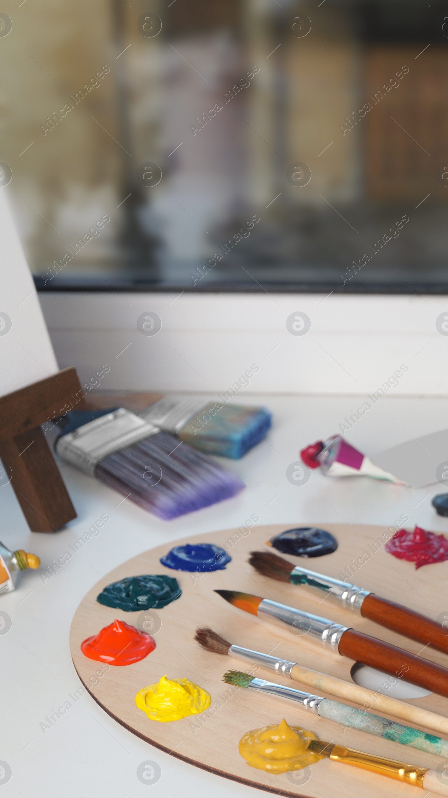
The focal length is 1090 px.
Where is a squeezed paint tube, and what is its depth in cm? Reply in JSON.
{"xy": [343, 460], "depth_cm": 54.5}
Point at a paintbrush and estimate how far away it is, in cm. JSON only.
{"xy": [144, 462], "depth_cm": 54.7}
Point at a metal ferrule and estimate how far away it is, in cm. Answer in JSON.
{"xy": [102, 439], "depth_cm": 56.9}
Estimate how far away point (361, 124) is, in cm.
60.5
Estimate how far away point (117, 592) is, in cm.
45.6
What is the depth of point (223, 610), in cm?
44.5
